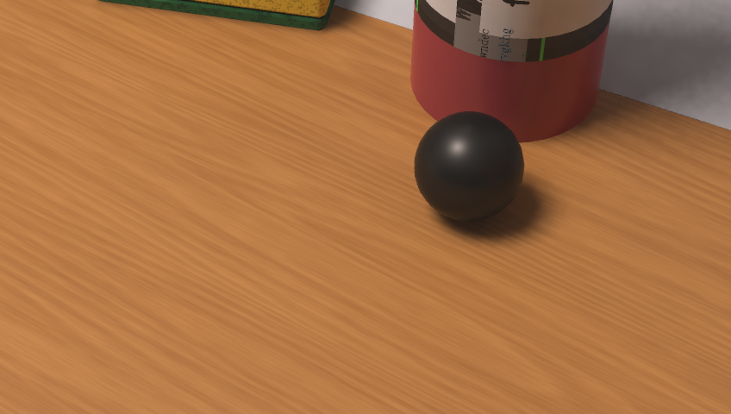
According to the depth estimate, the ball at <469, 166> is 55.2 centimeters from the camera.
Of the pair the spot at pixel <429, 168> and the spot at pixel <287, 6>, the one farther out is the spot at pixel <287, 6>.
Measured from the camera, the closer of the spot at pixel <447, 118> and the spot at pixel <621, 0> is the spot at pixel <447, 118>.
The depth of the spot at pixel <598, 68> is 61.3 centimeters.
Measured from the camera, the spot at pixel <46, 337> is 53.5 centimeters away.
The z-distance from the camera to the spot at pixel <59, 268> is 55.8 centimeters.
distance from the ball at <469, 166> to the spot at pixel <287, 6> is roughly 14.0 centimeters
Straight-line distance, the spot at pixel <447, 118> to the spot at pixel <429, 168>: 2.0 centimeters.
